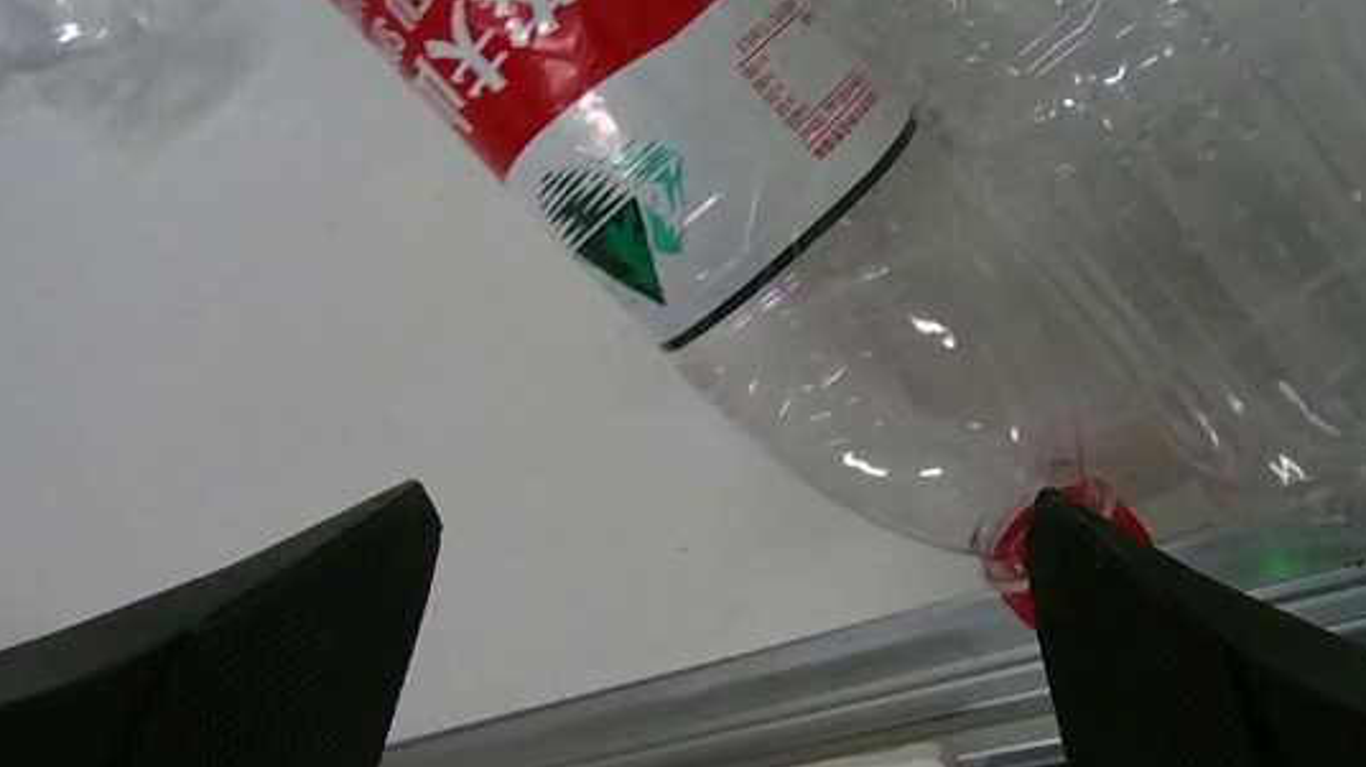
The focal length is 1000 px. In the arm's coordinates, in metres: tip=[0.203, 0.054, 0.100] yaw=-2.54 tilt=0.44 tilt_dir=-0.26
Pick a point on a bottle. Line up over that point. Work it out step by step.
Bottle: pixel (1275, 225)
Going straight down, the gripper lands at: (858, 274)
Gap right in the image ≈ 0.081 m
Gap up in the image ≈ 0.021 m
Image right, in the arm's axes = (cos(yaw), sin(yaw)) = (cos(-2.54), sin(-2.54)) = (-0.824, -0.566)
Image up, in the arm's axes = (-sin(yaw), cos(yaw)) = (0.566, -0.824)
Move = gap right × image right + gap up × image up = 0.081 × (-0.824, -0.566) + 0.021 × (0.566, -0.824) = (-0.055, -0.063) m
New position = tip + move = (0.203, 0.054) + (-0.055, -0.063) = (0.148, -0.009) m
Distance to move = √((-0.055)² + (-0.063)²) = 0.084 m
Lined up already (within 0.02 m)? 0.084 ≥ 0.02, so no
